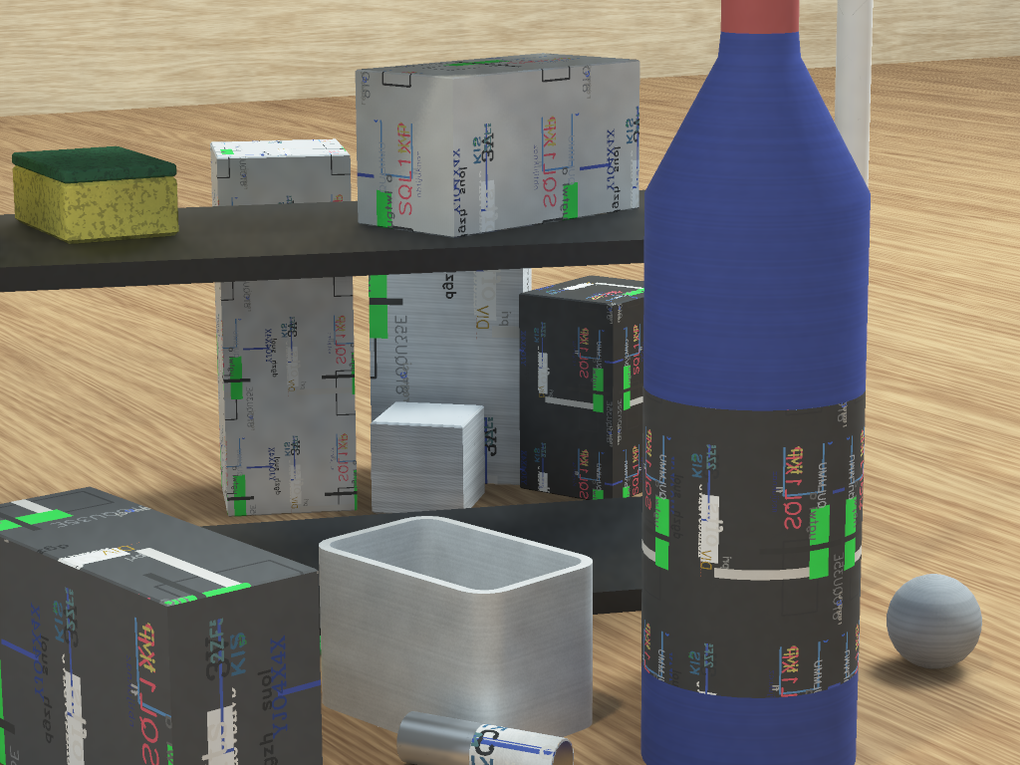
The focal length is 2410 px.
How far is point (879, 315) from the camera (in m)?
1.94
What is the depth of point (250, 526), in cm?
129.2
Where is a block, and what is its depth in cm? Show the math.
Position in the image: (427, 457)
Edge pixels: (370, 458), (483, 456)
Apparent size = sqrt((483 - 370)^2 + (458 - 456)^2) = 113 px
Physical size ≈ 6.7 cm
Distance = focal length * physical size / apparent size = 2410 * 6.7 / 113 = 142.9 cm
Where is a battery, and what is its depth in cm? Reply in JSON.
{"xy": [475, 743], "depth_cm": 95.9}
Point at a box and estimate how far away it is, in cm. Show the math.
Position in the image: (496, 142)
Edge pixels: (357, 157), (639, 132)
Apparent size = sqrt((639 - 357)^2 + (157 - 132)^2) = 283 px
Physical size ≈ 14.9 cm
Distance = focal length * physical size / apparent size = 2410 * 14.9 / 283 = 126.9 cm
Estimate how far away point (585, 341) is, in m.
1.36
